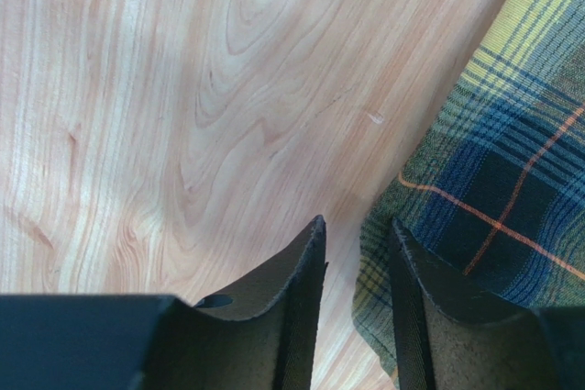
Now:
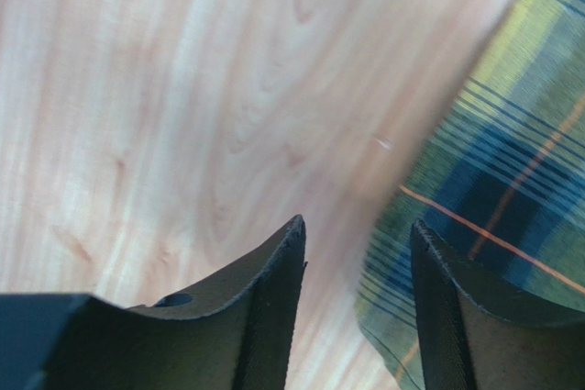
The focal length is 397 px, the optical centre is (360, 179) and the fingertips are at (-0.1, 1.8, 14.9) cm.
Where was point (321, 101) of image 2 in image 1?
[299, 67]
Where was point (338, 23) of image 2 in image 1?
out of view
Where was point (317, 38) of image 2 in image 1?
out of view
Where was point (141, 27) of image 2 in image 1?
out of view
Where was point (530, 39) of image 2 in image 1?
out of view
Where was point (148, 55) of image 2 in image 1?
[90, 9]
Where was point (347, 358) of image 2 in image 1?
[335, 350]
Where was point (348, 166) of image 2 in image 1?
[334, 144]
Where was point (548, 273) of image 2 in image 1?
[563, 267]
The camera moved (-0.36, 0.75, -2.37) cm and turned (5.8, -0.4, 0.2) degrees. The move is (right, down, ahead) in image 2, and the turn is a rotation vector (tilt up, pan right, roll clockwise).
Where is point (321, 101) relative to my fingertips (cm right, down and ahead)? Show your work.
Same point in image 1: (299, 67)
Lens distortion: small
With the camera's turn undone = (299, 67) rotated by (-5.8, 0.4, -0.2) degrees = (303, 110)
Disparity in x = 303 − 321 = -18 px
Pixels from centre = 303 − 360 = -57 px
Depth = (focal length × move right − pixels from centre × move ahead) / disparity = (397 × (-0.36) − (-57) × (-2.37)) / (-18) = (-142.92 − 135.09) / (-18) = -278.01 / (-18) = 15.4 cm
Right of the camera = (x − centre x) × depth / focal length = (321 − 360) × 15.4 / 397 = -1.5 cm
Down from the camera = (y − centre y) × depth / focal length = (101 − 179) × 15.4 / 397 = -3.0 cm
From the fingertips = (right, down, depth) − fingertips = (-1.5, -3.0, 15.4) − (-0.1, 1.8, 14.9) = (-1.4, -4.8, 0.5) cm
Between the fingers? no
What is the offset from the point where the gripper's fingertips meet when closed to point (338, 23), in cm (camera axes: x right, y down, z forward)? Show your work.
Same point in image 1: out of view, so can't triangulate
Depth ≈ 15.2 cm
Right of the camera = (x − centre x) × depth / focal length = (338 − 360) × 15.2 / 397 = -0.8 cm
Down from the camera = (y − centre y) × depth / focal length = (23 − 179) × 15.2 / 397 = -6.0 cm
From the fingertips = (right, down, depth) − fingertips = (-0.8, -6.0, 15.2) − (-0.1, 1.8, 14.9) = (-0.7, -7.8, 0.3) cm
Between the fingers? no
